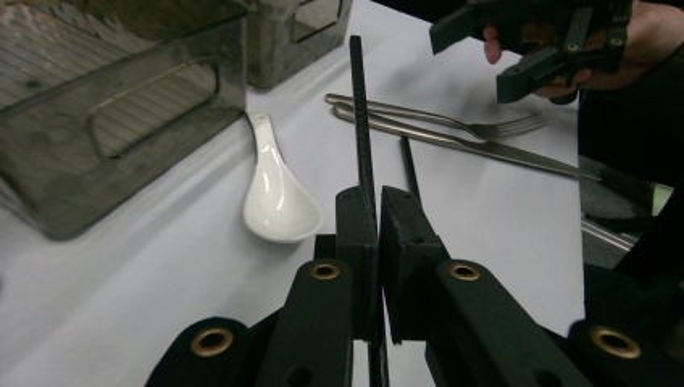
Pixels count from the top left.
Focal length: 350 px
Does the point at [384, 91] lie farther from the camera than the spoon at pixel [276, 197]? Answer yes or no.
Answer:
yes
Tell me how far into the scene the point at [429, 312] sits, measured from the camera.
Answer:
75 millimetres
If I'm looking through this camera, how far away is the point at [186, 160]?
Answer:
226 millimetres
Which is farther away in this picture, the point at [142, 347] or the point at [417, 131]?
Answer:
the point at [417, 131]
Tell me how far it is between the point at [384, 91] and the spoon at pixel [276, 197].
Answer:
176 millimetres
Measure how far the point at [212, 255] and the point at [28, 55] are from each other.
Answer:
233 millimetres
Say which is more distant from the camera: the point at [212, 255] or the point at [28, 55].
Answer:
the point at [28, 55]
